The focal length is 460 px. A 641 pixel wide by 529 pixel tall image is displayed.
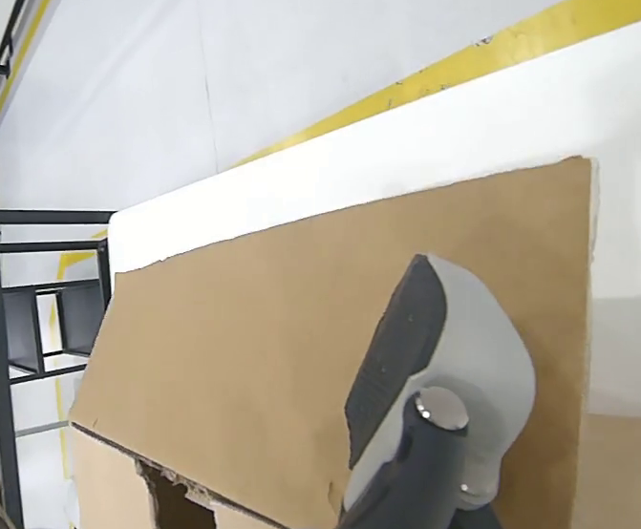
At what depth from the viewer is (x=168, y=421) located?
0.210 meters

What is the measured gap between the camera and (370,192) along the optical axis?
1.030 ft

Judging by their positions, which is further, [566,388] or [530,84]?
[530,84]

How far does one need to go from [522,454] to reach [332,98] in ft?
3.482

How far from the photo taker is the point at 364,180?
12.41 inches

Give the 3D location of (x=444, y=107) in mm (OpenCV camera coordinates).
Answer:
(68, -86, 276)

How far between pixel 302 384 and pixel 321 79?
106.6 cm

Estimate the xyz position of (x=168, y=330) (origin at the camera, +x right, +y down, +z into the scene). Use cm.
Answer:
(-8.5, 4.0, 25.3)

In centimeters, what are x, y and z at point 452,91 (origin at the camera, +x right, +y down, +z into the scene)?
(7.1, -9.4, 27.2)

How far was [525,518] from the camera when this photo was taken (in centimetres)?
12.1

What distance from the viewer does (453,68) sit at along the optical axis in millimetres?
924

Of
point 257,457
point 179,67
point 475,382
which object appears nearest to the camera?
point 475,382

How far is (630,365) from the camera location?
0.232m

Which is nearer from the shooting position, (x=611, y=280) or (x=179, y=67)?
(x=611, y=280)

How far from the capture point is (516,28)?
0.849 m

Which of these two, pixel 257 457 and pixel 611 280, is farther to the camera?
pixel 611 280

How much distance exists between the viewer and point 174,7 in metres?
1.512

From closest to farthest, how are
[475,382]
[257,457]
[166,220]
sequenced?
[475,382] < [257,457] < [166,220]

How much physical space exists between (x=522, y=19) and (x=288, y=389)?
88.4 centimetres

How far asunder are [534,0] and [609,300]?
0.780 m

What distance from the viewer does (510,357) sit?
91mm

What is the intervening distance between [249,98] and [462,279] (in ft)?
4.241
